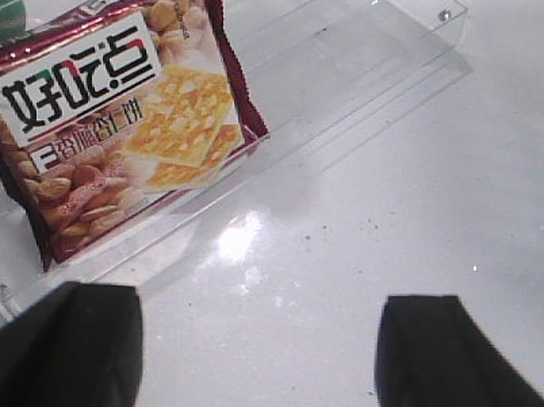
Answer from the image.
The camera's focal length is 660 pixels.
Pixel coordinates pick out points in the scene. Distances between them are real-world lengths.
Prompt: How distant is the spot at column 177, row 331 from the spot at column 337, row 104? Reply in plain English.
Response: Somewhere around 188 millimetres.

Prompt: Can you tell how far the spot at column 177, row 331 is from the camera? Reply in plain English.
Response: Roughly 353 millimetres from the viewpoint.

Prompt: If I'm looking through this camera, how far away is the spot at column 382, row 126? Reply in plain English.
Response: About 433 millimetres from the camera.

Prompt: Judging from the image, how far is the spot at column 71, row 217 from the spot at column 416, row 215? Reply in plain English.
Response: They're about 195 millimetres apart.

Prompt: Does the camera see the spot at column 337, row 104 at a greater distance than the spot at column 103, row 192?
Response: yes

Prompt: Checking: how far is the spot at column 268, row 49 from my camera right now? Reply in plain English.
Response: I'd estimate 476 millimetres.

